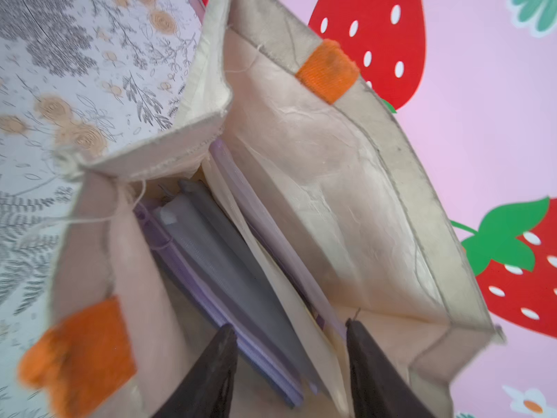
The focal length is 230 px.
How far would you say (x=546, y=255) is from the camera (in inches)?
9.24

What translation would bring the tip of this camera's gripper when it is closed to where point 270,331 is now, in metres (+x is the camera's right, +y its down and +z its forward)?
(-0.012, 0.051, 0.113)

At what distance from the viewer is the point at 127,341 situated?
0.113m

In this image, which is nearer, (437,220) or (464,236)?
(437,220)

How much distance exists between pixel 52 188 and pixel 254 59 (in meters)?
0.254

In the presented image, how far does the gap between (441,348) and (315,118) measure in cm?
19.8

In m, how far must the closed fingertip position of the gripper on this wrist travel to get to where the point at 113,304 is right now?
0.079

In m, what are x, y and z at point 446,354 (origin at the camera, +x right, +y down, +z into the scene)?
(0.125, 0.101, 0.168)

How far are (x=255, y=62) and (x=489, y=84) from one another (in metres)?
0.226

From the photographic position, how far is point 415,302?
22.0cm

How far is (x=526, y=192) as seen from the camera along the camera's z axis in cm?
22.6

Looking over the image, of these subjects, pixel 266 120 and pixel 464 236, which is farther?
pixel 464 236

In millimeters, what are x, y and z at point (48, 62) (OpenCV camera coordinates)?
(-266, -159, 284)

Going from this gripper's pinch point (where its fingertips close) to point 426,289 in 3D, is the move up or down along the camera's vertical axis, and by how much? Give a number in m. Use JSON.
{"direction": "down", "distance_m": 0.021}

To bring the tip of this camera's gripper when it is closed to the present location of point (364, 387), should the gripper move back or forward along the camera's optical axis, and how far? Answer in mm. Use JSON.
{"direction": "back", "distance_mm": 19}

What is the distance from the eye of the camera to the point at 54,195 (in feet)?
0.848

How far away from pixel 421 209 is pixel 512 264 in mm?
168

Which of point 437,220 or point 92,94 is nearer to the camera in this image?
point 437,220

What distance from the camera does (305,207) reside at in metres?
0.303

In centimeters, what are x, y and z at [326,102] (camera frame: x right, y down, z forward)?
(4.0, -8.1, 18.8)

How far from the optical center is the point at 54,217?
10.02 inches

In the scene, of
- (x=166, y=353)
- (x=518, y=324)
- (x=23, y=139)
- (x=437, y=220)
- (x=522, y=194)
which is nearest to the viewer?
(x=166, y=353)

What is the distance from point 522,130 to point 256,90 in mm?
252

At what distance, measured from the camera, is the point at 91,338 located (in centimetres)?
9.7

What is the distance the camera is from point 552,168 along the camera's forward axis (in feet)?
0.673

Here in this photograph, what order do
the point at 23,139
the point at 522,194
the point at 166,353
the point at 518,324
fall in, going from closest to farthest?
the point at 166,353 → the point at 522,194 → the point at 23,139 → the point at 518,324

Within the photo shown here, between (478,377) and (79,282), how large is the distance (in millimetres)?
516
